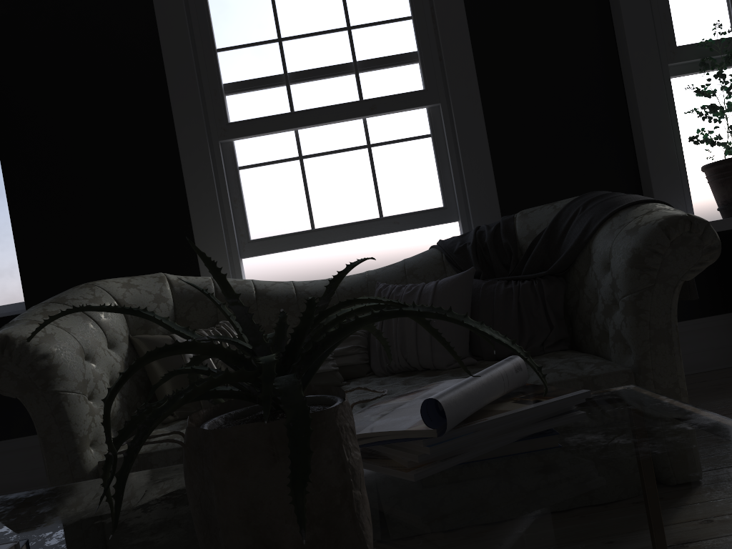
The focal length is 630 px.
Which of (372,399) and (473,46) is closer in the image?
(372,399)

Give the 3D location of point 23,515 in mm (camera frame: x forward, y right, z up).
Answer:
(1175, -634, -422)

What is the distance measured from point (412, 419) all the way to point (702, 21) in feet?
13.1

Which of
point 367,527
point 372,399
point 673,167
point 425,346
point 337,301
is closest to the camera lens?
point 367,527

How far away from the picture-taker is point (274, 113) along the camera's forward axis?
386 cm

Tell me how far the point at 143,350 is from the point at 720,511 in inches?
102

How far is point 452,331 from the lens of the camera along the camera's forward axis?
284 cm

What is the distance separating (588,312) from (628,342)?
393 mm

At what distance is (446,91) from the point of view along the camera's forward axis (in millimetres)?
3865

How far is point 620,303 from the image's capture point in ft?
7.80

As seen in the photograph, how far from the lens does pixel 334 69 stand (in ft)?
12.7

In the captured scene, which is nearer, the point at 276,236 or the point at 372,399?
the point at 372,399

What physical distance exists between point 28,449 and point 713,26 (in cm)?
496

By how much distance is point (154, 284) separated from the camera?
3.15 m

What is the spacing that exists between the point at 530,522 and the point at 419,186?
130 inches

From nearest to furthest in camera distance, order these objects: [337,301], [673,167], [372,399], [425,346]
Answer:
[372,399] < [425,346] < [337,301] < [673,167]

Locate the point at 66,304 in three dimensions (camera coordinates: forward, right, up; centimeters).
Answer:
(271, -128, -8)

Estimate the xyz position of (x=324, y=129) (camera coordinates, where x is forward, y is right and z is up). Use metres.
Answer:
(3.92, -0.26, 0.97)

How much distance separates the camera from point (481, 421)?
953mm

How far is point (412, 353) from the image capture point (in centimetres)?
286

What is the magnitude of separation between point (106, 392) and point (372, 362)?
1189mm

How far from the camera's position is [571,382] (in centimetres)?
230

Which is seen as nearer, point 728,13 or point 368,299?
point 368,299
